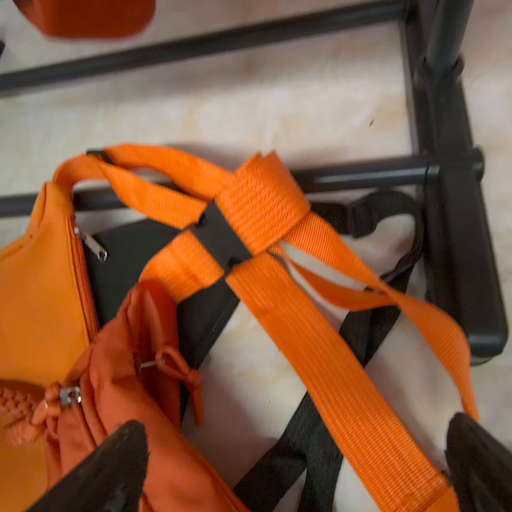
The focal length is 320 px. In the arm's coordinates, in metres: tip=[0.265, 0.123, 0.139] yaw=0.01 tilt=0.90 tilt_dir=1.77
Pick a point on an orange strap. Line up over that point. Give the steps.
Orange strap: pixel (259, 198)
Going straight down, the gripper lands at: (340, 421)
Gap right in the image: about -0.034 m
Gap up in the image: about 0.109 m
Image right, in the arm's axes = (cos(yaw), sin(yaw)) = (cos(0.01), sin(0.01)) = (1.000, 0.010)
Image up, in the arm's axes = (-sin(yaw), cos(yaw)) = (-0.010, 1.000)
Move = gap right * image right + gap up * image up = -0.034 * (1.000, 0.010) + 0.109 * (-0.010, 1.000) = (-0.035, 0.109) m
New position = tip + move = (0.265, 0.123) + (-0.035, 0.109) = (0.230, 0.232) m
Length of the move = sqrt((-0.035)^2 + 0.109^2) = 0.114 m
Lined up already (within 0.02 m)? 0.114 >= 0.02, so no
